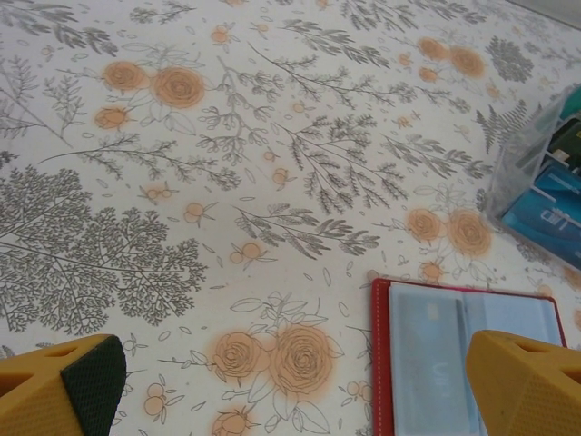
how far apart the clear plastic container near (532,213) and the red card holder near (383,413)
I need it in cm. 19.3
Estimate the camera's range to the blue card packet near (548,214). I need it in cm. 27.6
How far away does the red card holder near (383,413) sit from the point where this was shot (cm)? 22.1
